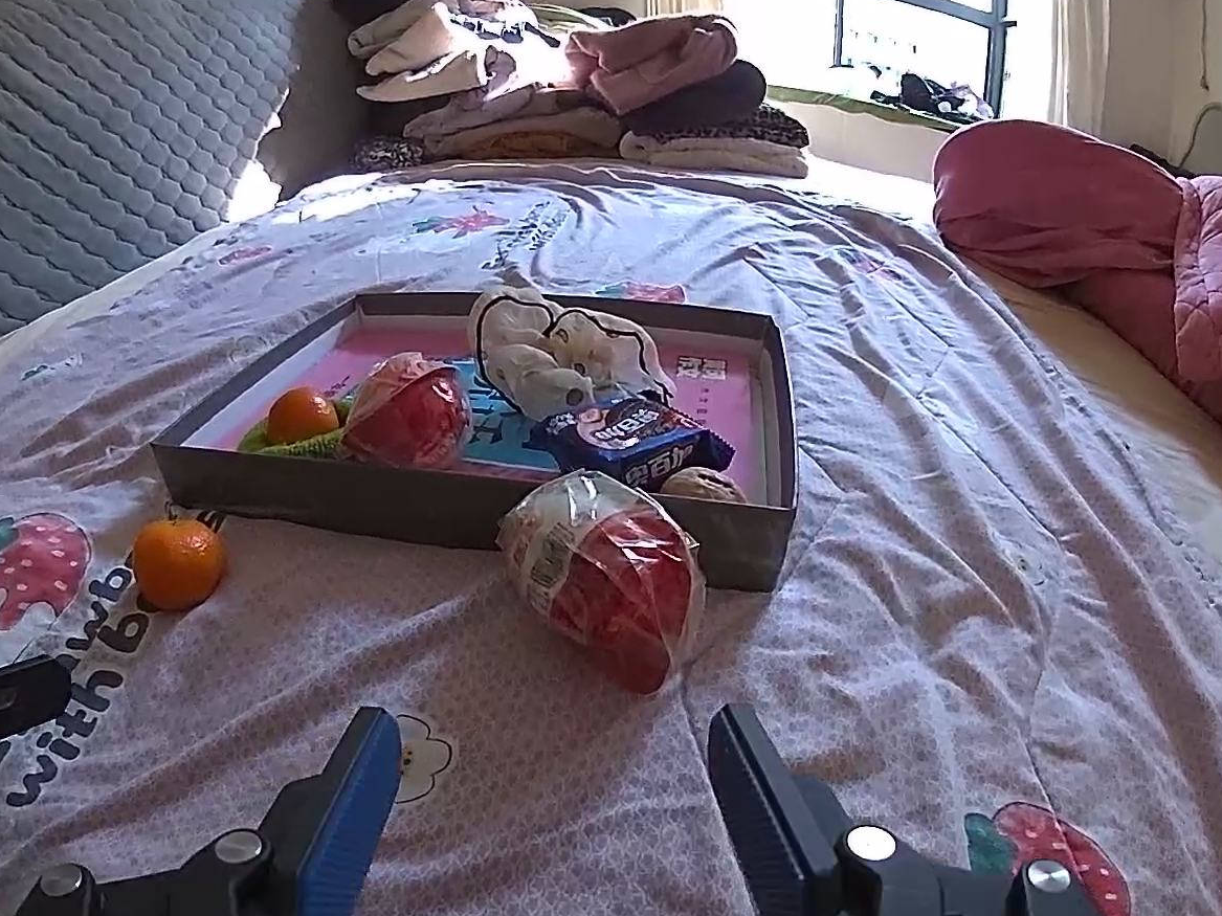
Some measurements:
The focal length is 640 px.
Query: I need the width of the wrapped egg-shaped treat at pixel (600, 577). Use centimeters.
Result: Approximately 6.8cm.
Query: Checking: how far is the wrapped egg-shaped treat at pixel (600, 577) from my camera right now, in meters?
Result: It's roughly 0.183m from the lens.
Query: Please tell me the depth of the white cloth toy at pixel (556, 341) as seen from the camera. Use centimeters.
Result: 31.9cm from the camera.
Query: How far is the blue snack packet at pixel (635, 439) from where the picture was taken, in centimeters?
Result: 26.1cm, roughly.
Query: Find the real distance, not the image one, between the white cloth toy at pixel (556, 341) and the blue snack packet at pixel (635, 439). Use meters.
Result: roughly 0.091m
